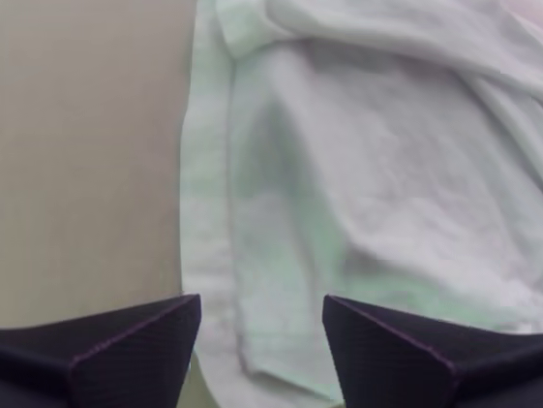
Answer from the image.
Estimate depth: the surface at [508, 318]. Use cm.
about 13.5 centimetres

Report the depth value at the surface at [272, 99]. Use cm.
about 16.1 centimetres

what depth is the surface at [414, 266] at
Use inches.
about 5.5 inches

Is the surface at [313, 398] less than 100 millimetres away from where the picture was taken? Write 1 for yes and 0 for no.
0

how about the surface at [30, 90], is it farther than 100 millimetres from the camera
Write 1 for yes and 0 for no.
1

